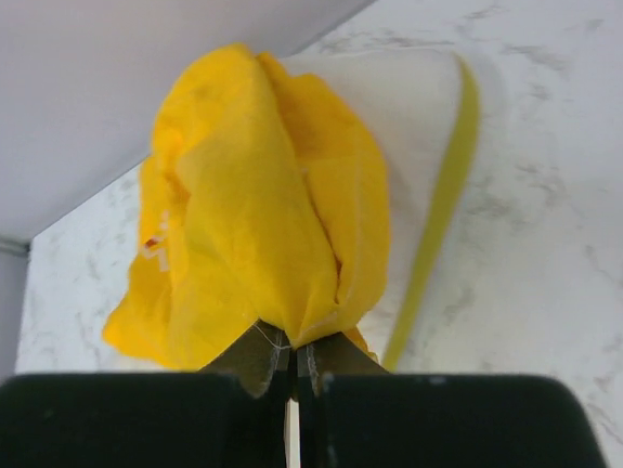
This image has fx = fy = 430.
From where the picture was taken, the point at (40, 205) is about 817 mm away.
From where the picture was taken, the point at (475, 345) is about 362 mm away.
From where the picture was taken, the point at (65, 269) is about 772 mm away.
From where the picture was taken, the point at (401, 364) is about 389 mm away.
